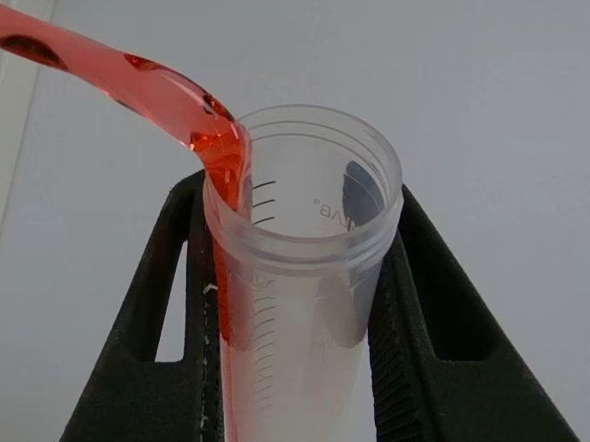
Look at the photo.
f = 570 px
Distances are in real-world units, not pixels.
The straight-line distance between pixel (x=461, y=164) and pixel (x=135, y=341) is 11 inches.
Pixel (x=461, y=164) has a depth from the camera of 14 inches.
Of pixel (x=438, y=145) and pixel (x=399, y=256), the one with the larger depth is pixel (x=438, y=145).
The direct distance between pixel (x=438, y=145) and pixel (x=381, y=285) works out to 9 inches.
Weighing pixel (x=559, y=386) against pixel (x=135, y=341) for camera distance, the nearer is pixel (x=135, y=341).
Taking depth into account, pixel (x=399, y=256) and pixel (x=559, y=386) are 9 inches apart.
